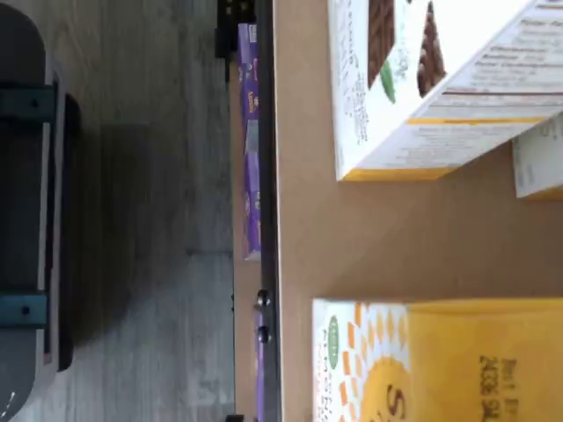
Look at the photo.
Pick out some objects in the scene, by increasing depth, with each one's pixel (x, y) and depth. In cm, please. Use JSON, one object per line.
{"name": "yellow and white box", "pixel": [478, 360], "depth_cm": 12.1}
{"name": "yellow and white box", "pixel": [422, 89], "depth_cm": 15.3}
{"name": "yellow and white box", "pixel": [537, 153], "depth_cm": 25.5}
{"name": "purple box", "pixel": [247, 45], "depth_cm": 75.1}

